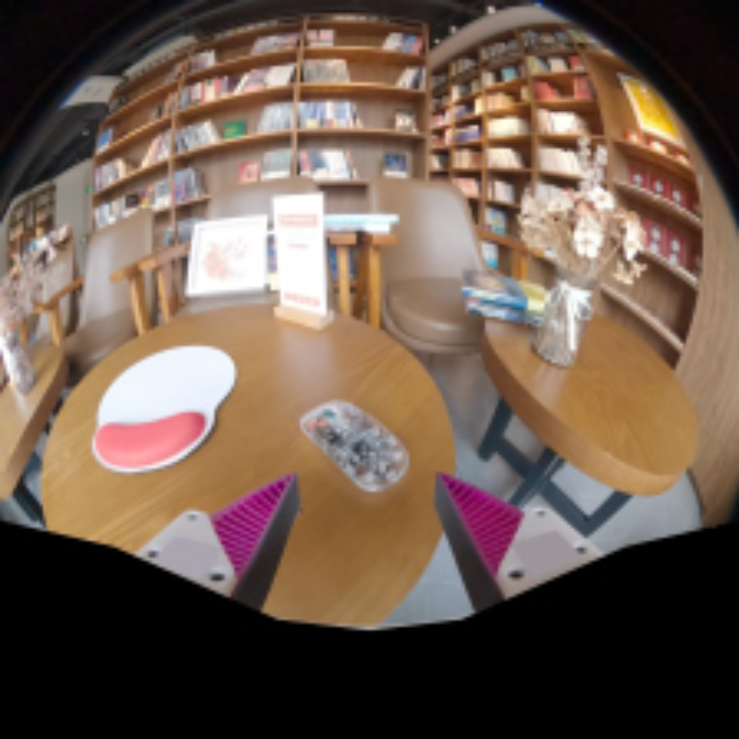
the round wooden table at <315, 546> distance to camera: 19 centimetres
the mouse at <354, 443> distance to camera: 26 centimetres
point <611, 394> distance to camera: 34 centimetres
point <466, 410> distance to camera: 111 centimetres
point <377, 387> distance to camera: 35 centimetres
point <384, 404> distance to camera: 33 centimetres
